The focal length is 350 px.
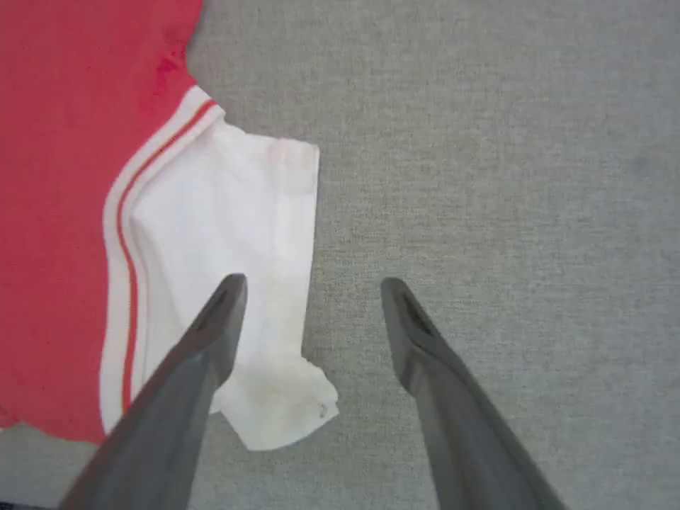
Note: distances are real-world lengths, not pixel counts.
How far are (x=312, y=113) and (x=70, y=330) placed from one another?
0.135m

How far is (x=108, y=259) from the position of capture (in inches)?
5.21

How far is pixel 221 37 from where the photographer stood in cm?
14.1

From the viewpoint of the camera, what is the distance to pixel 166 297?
0.435 feet

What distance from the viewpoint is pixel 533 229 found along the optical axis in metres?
0.149

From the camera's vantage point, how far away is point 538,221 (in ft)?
0.489

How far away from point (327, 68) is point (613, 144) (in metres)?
0.120

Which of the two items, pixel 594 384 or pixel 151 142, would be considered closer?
pixel 151 142

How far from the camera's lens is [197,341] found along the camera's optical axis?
77 millimetres

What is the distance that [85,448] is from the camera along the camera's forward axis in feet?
0.461

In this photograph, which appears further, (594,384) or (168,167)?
(594,384)

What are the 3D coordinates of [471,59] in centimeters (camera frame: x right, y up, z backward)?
(5.3, 7.9, -14.6)

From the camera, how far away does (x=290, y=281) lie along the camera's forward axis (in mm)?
141

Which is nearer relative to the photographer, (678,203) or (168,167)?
(168,167)

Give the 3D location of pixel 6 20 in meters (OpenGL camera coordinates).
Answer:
(-0.153, 0.108, -0.137)

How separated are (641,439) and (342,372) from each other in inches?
4.98

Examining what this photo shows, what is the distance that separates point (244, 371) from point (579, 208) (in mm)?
149

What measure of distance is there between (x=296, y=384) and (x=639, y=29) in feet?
0.692

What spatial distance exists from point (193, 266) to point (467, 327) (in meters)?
0.113

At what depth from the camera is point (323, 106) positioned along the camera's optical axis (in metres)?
0.142

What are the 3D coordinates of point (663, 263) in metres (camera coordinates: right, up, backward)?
(0.130, -0.003, -0.152)
